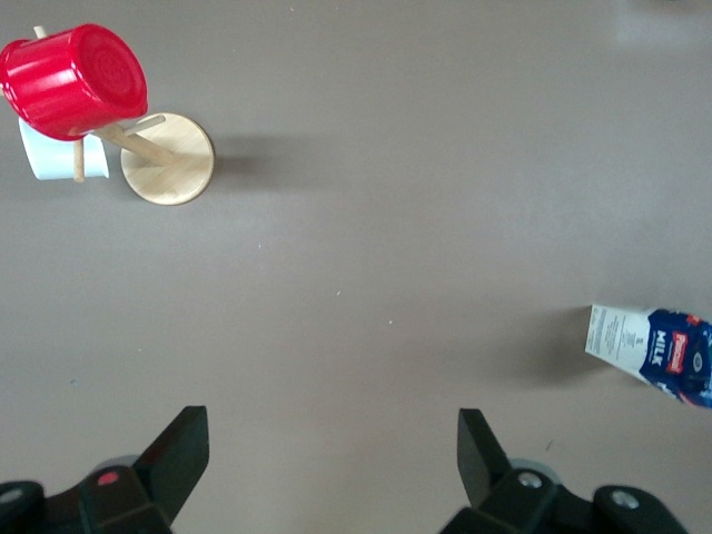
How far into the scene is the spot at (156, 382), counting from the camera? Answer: 62.2 cm
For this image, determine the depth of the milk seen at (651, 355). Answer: 50.9 cm
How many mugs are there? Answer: There are two mugs.
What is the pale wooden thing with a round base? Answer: It is a stand for hanging mugs.
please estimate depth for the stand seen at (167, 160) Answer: 58.2 cm
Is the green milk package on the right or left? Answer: On the right, but it's blue and white, not green.
